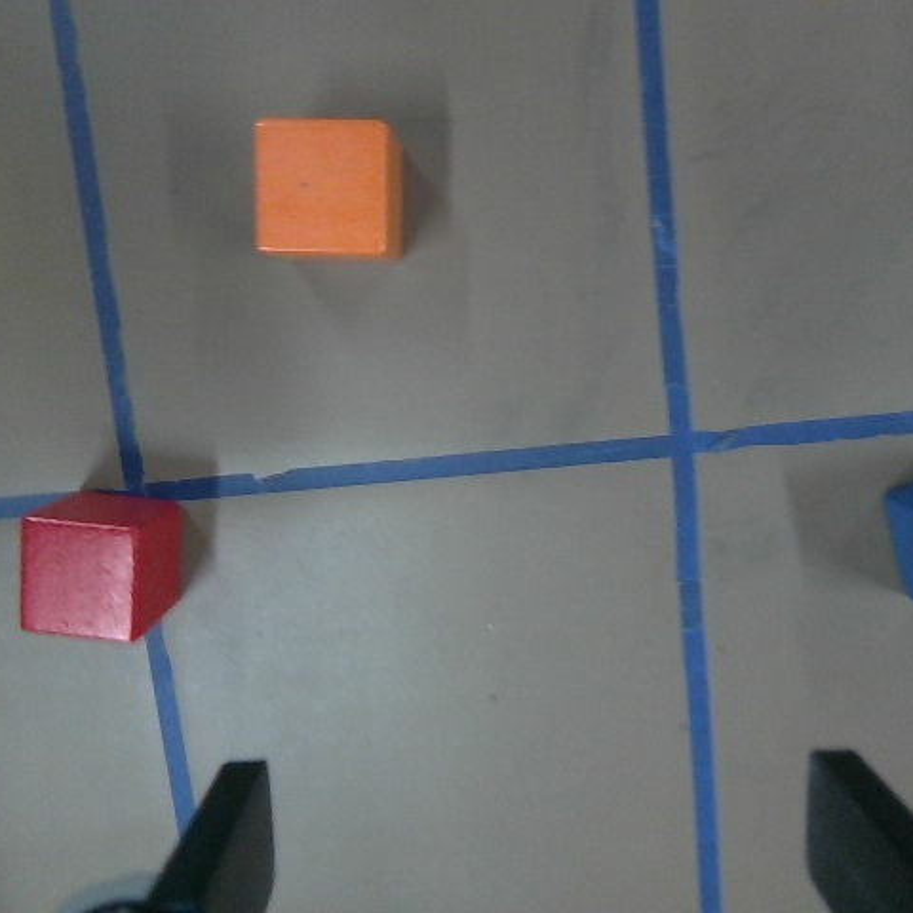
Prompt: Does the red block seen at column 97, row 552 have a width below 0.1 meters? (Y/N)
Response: Y

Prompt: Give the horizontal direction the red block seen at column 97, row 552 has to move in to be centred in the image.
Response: right

